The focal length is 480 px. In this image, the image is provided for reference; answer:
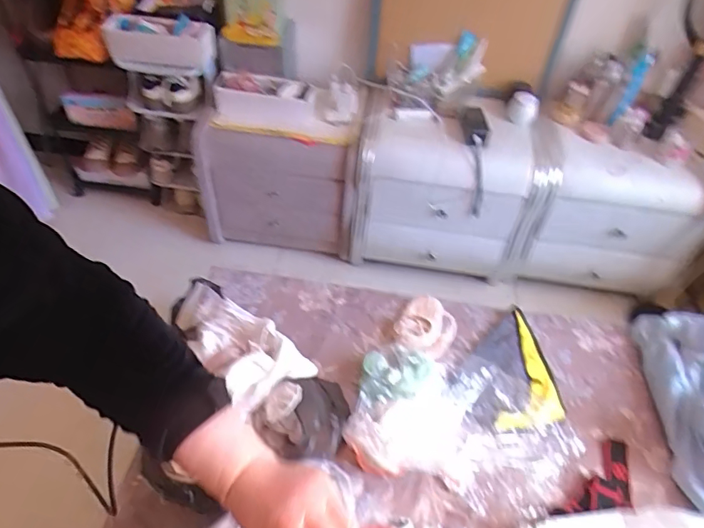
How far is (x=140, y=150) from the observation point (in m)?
1.541

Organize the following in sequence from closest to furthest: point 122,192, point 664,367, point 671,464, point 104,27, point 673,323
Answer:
point 671,464 → point 664,367 → point 673,323 → point 104,27 → point 122,192

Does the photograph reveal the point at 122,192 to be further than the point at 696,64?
Yes

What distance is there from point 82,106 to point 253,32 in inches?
23.79

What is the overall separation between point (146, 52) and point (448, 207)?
3.021ft

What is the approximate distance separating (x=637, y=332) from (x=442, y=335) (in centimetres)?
43.3

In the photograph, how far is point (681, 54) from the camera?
1344 mm

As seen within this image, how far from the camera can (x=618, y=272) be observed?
149.4cm

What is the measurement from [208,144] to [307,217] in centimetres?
35.0

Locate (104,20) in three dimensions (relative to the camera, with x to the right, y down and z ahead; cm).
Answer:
(-66.2, -65.0, 127.2)

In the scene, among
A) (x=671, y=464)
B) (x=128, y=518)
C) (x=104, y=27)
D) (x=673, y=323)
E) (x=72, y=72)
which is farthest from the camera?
(x=72, y=72)

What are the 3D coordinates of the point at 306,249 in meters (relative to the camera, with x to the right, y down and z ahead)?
(-0.152, -0.049, 1.589)

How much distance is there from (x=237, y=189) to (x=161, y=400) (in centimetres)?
110.7

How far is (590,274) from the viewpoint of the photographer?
151.2cm

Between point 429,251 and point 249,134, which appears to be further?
point 429,251

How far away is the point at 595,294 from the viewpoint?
1582mm

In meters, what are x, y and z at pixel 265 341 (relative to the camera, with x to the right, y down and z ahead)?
(-0.130, 0.118, 0.720)

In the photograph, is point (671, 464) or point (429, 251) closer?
point (671, 464)

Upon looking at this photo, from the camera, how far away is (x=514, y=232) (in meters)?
1.397

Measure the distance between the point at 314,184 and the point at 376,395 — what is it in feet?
2.491

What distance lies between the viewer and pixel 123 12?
50.02 inches

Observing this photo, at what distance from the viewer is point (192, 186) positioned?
1.589 meters

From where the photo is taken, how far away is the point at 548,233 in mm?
1403
